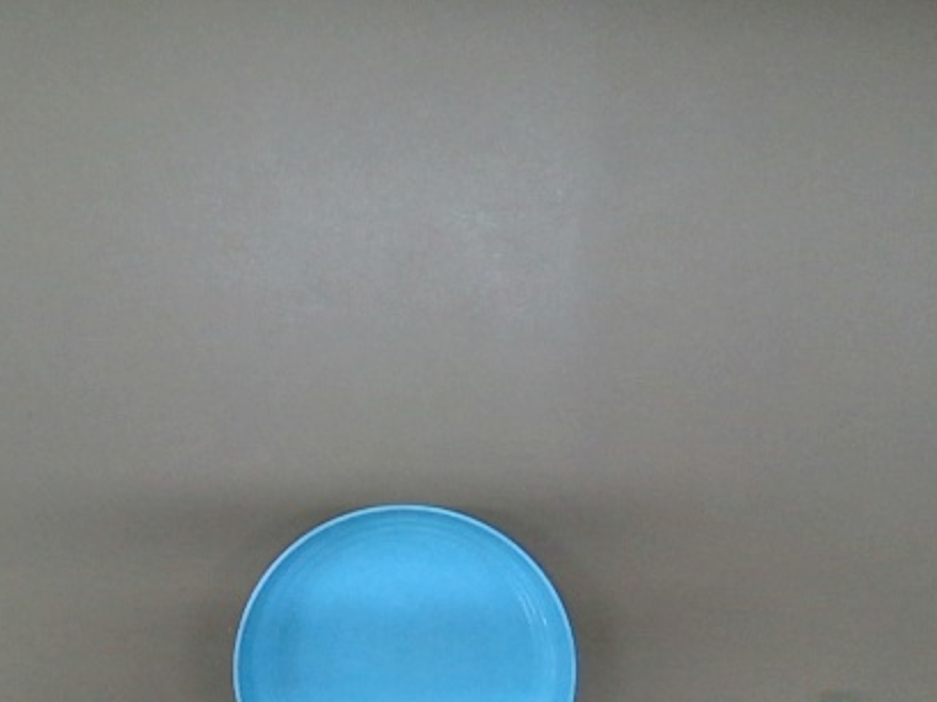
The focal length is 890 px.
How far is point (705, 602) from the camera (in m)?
0.529
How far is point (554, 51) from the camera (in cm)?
49.7
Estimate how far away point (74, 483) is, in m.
0.526
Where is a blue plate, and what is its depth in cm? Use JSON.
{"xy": [405, 648], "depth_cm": 53.1}
